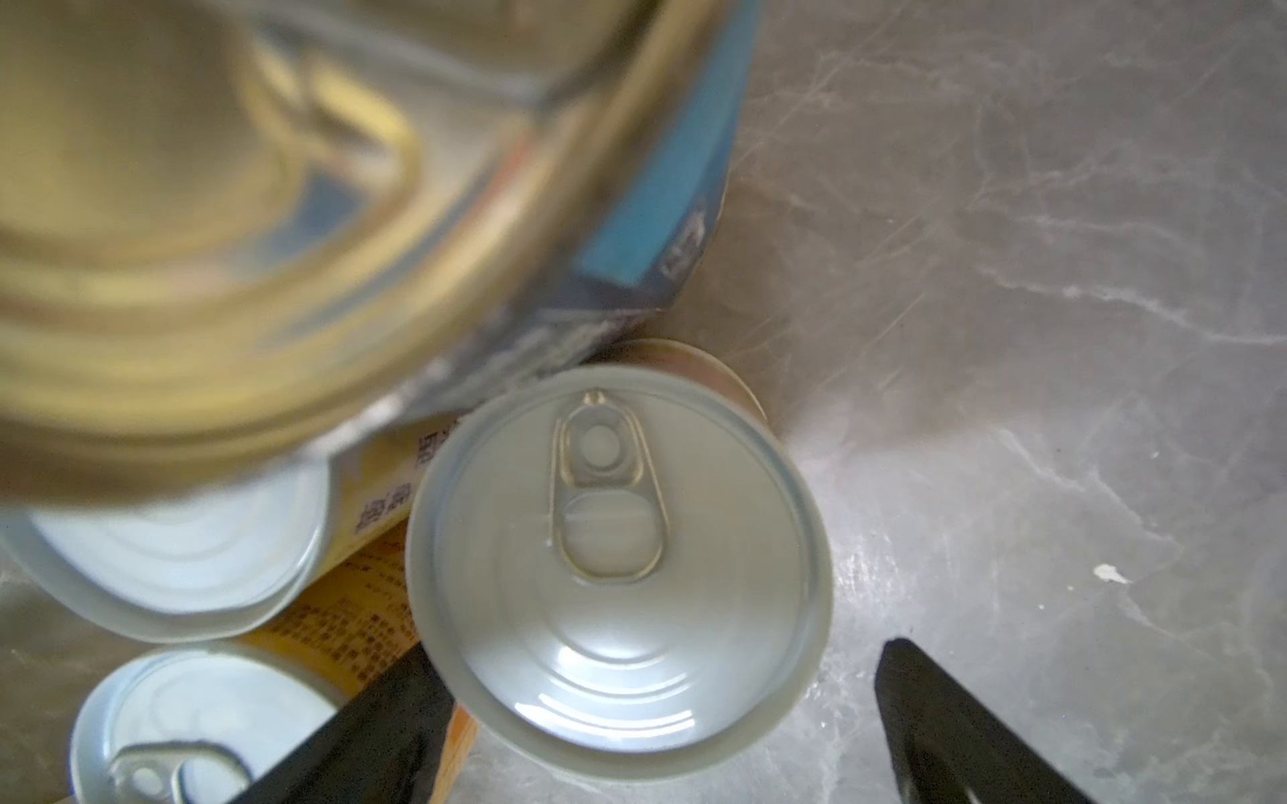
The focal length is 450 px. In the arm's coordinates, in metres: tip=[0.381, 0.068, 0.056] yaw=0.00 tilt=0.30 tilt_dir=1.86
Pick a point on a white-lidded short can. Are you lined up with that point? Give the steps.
White-lidded short can: pixel (619, 557)
Going straight down, the gripper lands at: (657, 662)
Error right in the image: about -0.007 m
Error up in the image: about 0.026 m
Image right, in the arm's axes = (cos(yaw), sin(yaw)) = (cos(0.00), sin(0.00)) = (1.000, 0.000)
Image up, in the arm's axes = (-sin(yaw), cos(yaw)) = (0.000, 1.000)
Move = error right * image right + error up * image up = -0.007 * (1.000, 0.000) + 0.026 * (0.000, 1.000) = (-0.007, 0.026) m
Goal = tip + move = (0.381, 0.068) + (-0.007, 0.026) = (0.374, 0.094) m
Length of the move = sqrt((-0.007)^2 + 0.026^2) = 0.027 m
Lined up (within 0.02 m)? 0.027 >= 0.02, so no
